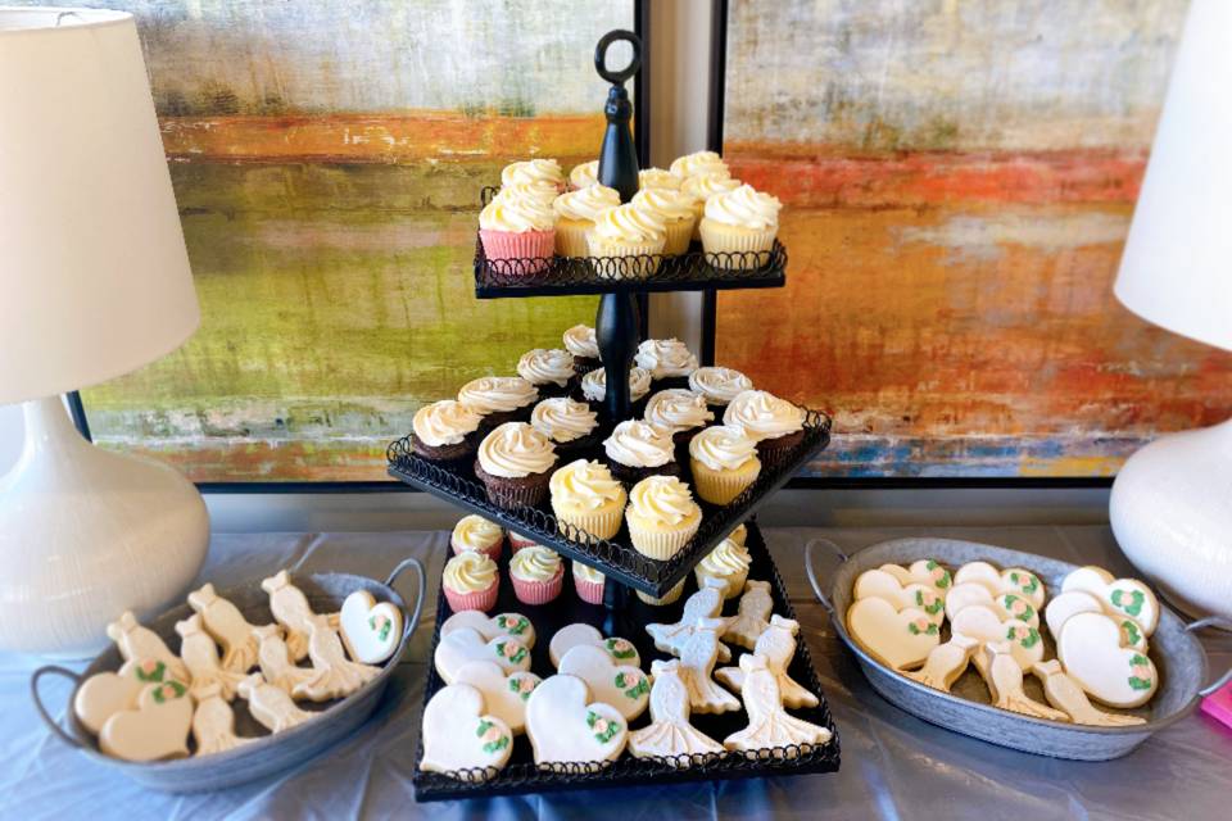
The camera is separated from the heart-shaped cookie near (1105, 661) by 1065 millimetres.
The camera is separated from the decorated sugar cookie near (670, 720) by 975 millimetres.
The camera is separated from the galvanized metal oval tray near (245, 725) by 1031 millimetres.
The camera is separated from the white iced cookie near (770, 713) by 980 millimetres.
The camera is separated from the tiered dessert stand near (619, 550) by 948 millimetres.
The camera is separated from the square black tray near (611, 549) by 951 millimetres.
